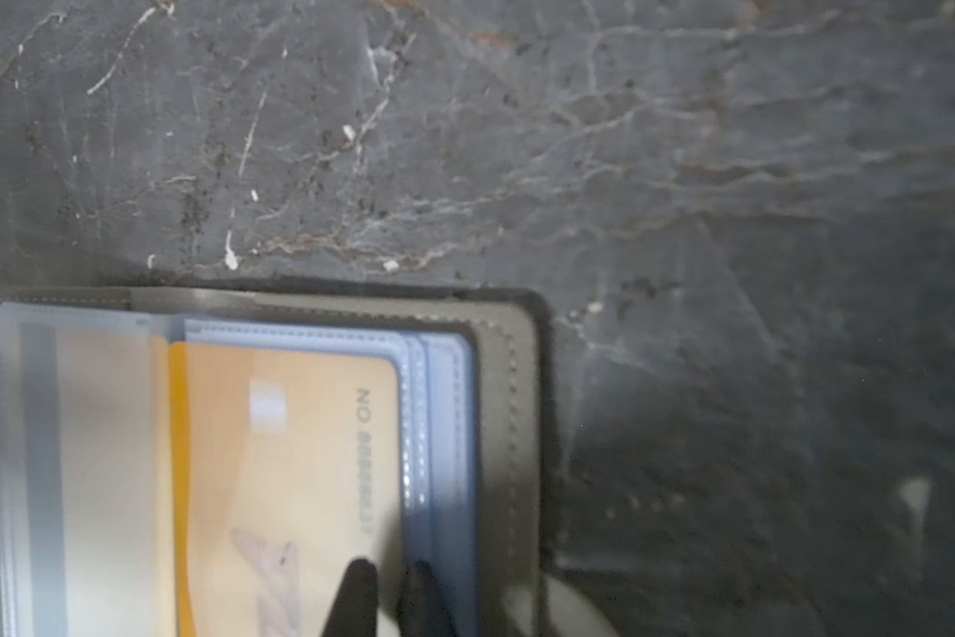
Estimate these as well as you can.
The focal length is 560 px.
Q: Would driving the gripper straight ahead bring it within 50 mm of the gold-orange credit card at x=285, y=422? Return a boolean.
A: True
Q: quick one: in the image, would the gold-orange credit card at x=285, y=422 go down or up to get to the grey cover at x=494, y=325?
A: Up.
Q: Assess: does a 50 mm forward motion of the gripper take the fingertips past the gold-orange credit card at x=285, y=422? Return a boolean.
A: True
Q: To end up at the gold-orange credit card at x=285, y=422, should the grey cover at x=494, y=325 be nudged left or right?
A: Left.
